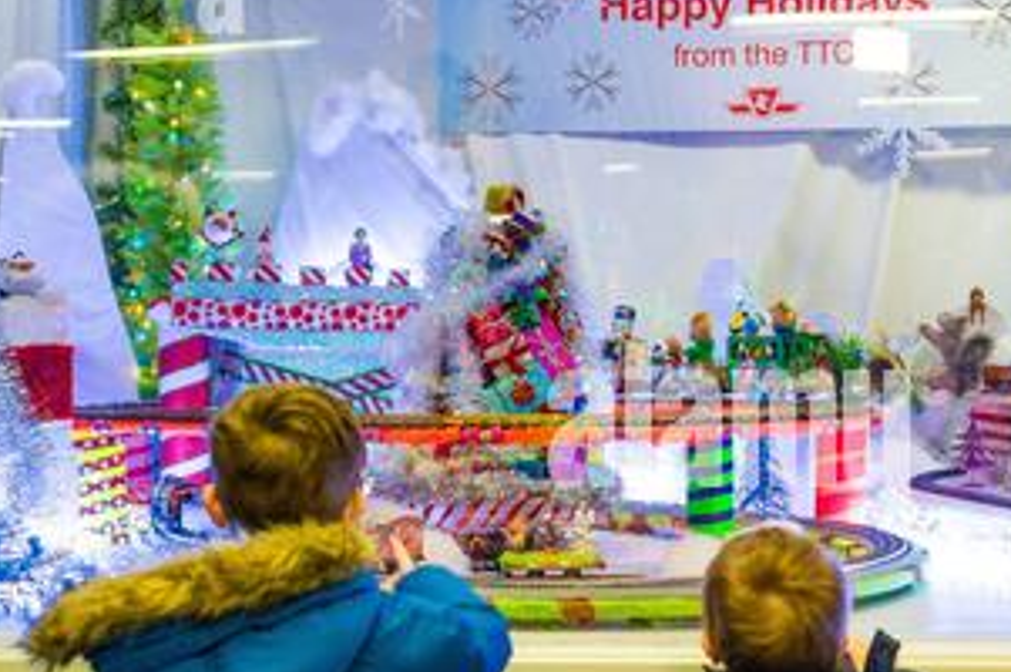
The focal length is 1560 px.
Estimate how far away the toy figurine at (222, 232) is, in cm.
316.2
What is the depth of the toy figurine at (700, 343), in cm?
325.2
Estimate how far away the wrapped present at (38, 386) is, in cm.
292.6
